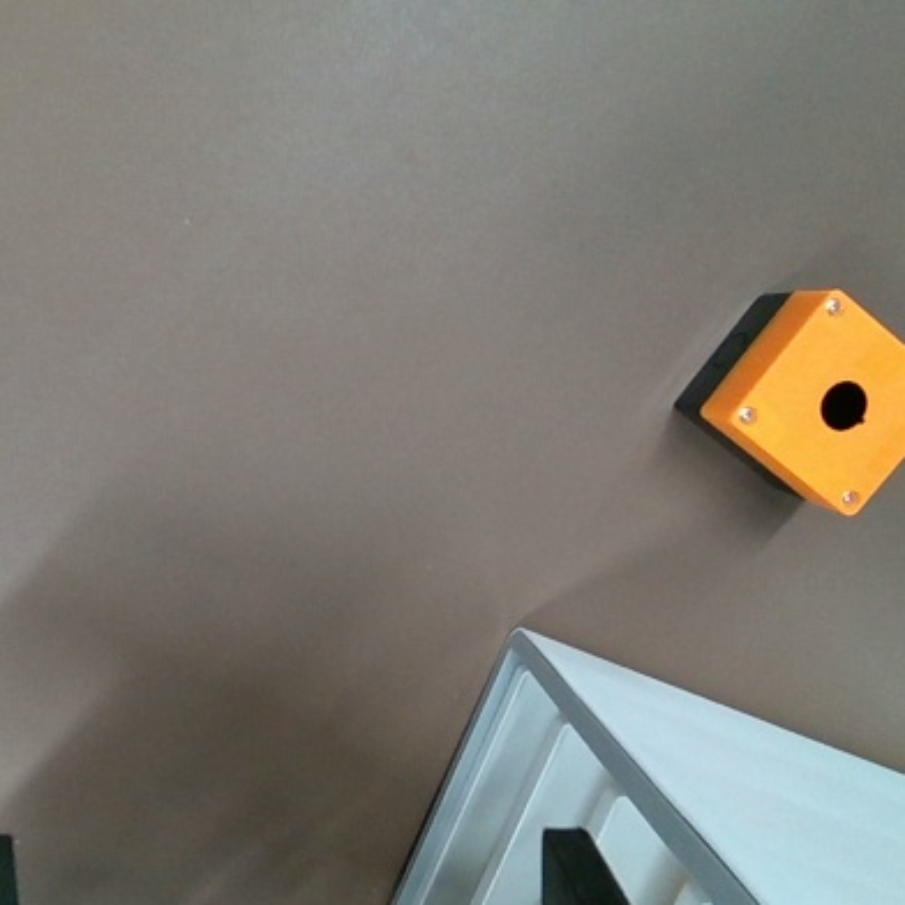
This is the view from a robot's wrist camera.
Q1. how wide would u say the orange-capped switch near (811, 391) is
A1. 9.6 cm.

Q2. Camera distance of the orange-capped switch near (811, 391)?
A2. 39.2 cm.

